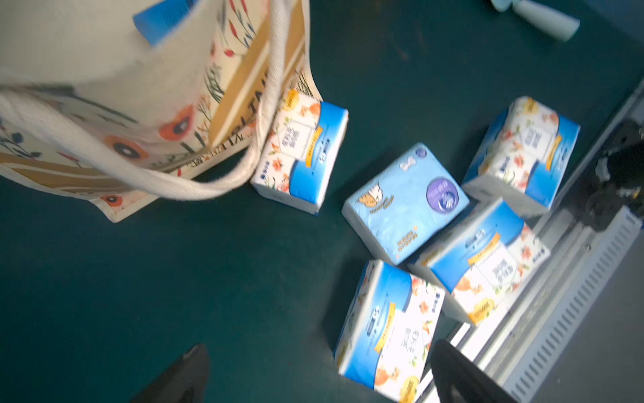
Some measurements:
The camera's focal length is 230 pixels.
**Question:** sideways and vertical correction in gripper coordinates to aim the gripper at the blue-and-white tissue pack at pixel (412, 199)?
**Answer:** 122 mm to the right, 30 mm down

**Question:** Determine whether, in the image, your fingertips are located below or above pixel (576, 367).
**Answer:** above

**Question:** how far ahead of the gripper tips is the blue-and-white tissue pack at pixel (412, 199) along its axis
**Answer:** 205 mm

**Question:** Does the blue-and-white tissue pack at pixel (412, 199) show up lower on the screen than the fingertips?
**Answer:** no

